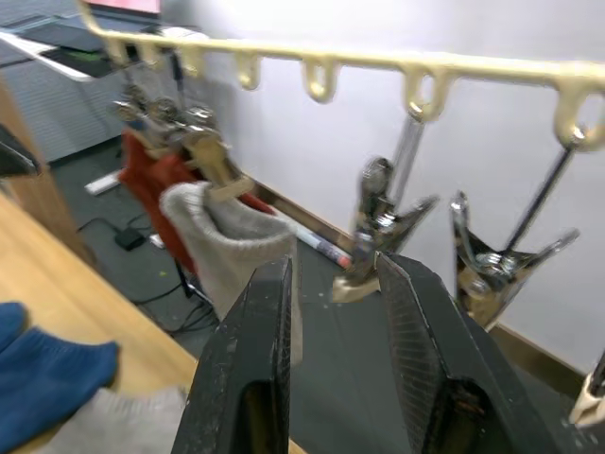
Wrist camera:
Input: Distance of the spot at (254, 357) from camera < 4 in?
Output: yes
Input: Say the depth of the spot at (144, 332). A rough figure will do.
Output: 13 in
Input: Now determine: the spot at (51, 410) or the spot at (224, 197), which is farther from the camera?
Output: the spot at (51, 410)
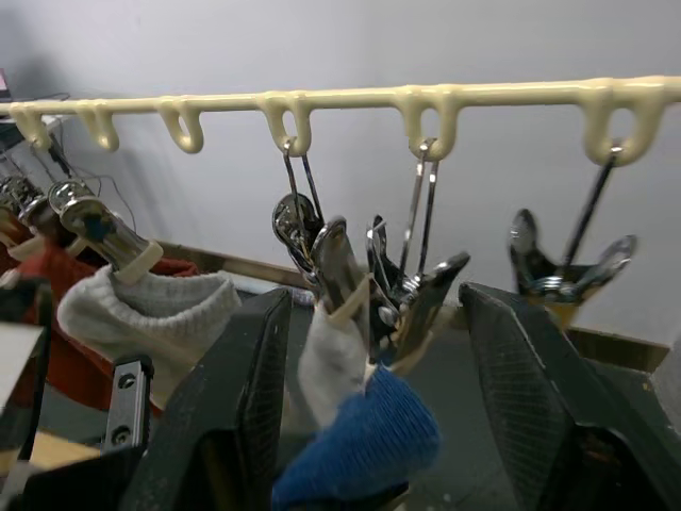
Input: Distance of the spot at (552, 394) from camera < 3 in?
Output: yes
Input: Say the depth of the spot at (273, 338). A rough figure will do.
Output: 3 in
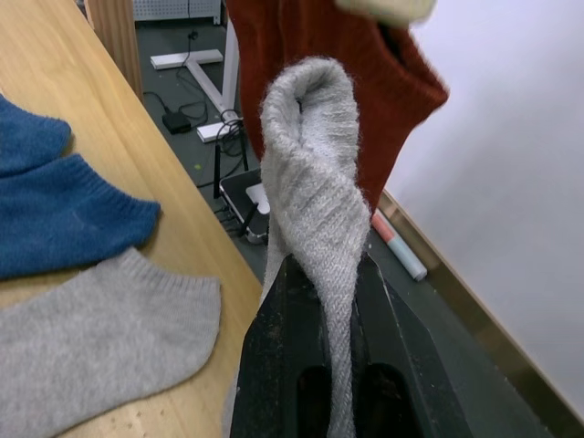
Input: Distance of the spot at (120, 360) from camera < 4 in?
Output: no
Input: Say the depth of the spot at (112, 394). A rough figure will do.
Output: 7 in
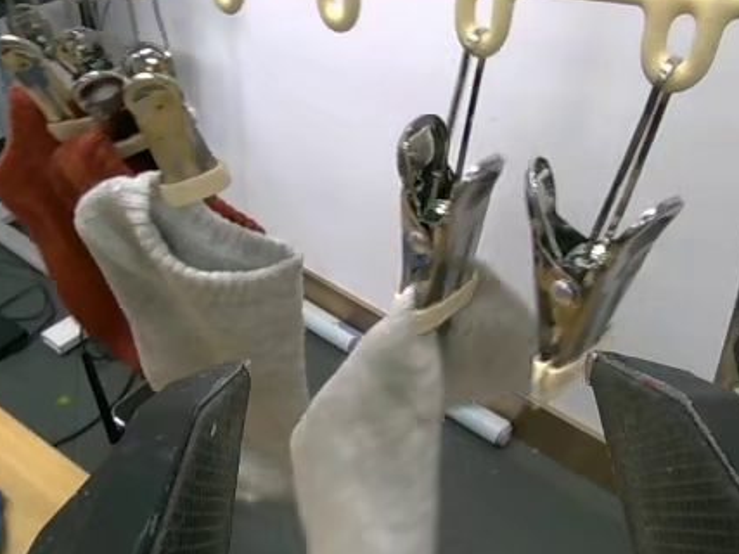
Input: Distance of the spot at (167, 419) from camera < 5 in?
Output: yes
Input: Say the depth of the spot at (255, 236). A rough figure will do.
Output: 10 in
